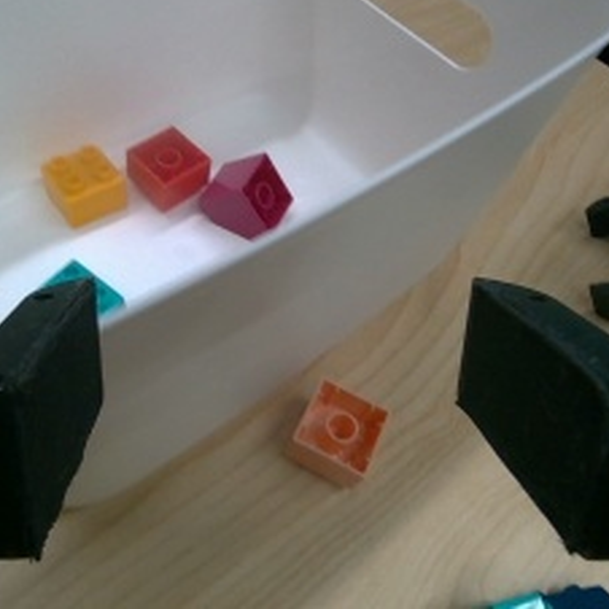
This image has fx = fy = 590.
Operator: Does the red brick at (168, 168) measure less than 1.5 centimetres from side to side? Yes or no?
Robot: No.
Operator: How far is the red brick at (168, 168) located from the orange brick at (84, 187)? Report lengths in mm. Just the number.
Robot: 42
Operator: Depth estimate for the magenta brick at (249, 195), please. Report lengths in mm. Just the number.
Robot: 285
